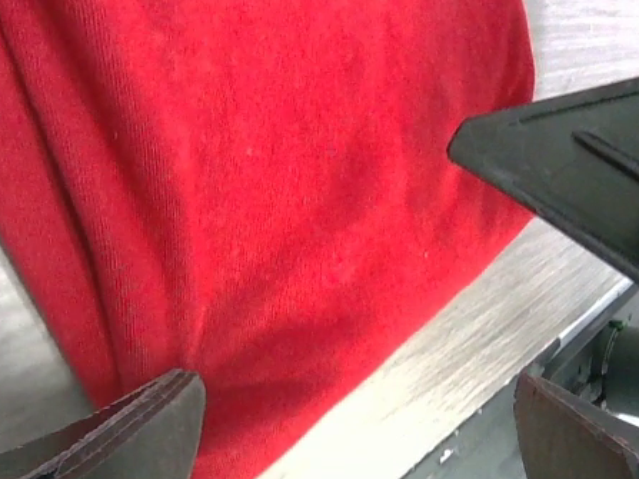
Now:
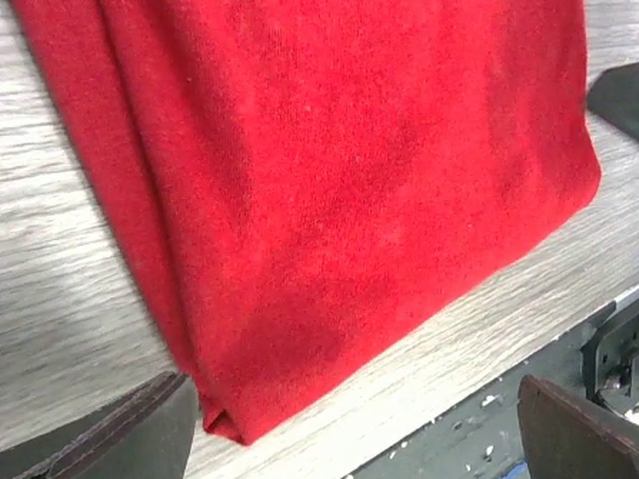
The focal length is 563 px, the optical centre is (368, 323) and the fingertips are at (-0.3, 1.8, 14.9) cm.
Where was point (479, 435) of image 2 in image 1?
out of view
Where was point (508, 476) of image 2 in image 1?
out of view
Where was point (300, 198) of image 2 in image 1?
[245, 249]
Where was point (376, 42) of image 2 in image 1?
[319, 74]
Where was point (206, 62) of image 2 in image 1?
[135, 114]
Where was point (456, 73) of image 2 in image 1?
[405, 100]
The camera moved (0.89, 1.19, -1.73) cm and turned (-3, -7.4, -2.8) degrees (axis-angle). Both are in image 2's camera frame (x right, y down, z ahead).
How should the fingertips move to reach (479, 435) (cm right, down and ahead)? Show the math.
Same point in image 1: out of view, so can't triangulate
Depth by eye ≈ 27.7 cm
Right of the camera = (x − centre x) × depth / focal length = (479 − 368) × 27.7 / 563 = 5.5 cm
Down from the camera = (y − centre y) × depth / focal length = (435 − 323) × 27.7 / 563 = 5.5 cm
Offset = (right, down, depth) − fingertips = (5.5, 5.5, 27.7) − (-0.3, 1.8, 14.9) = (5.8, 3.7, 12.8) cm
Between the fingers? no
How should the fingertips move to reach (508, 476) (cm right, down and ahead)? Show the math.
Same point in image 1: out of view, so can't triangulate
Depth by eye ≈ 30.0 cm
Right of the camera = (x − centre x) × depth / focal length = (508 − 368) × 30.0 / 563 = 7.5 cm
Down from the camera = (y − centre y) × depth / focal length = (476 − 323) × 30.0 / 563 = 8.2 cm
Offset = (right, down, depth) − fingertips = (7.5, 8.2, 30.0) − (-0.3, 1.8, 14.9) = (7.8, 6.4, 15.1) cm
Between the fingers? no
